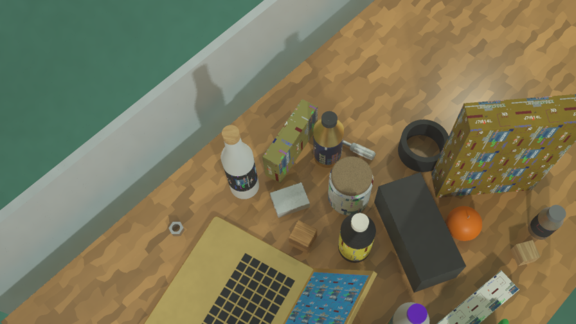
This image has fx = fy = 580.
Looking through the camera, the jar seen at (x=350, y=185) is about 106 centimeters away.
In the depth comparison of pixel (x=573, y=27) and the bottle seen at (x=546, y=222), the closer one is the bottle seen at (x=546, y=222).
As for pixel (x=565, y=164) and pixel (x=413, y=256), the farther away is pixel (x=565, y=164).
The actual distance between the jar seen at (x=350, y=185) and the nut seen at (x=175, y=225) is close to 36 centimeters.
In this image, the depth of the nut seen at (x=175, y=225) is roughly 115 centimeters.
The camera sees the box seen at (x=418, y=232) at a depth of 105 centimeters.
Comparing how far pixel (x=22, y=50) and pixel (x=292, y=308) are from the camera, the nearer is pixel (x=292, y=308).
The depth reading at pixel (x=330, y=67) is 131 centimeters.
